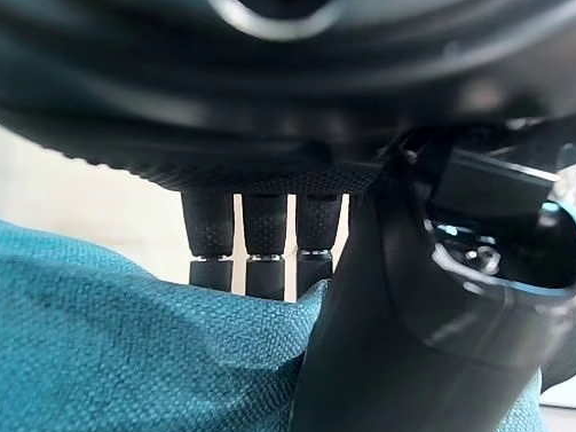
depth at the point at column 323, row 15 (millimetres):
49
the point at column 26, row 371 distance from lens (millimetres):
90
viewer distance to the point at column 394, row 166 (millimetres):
68
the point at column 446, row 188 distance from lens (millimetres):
65
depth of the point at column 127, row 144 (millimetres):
65
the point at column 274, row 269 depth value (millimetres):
143
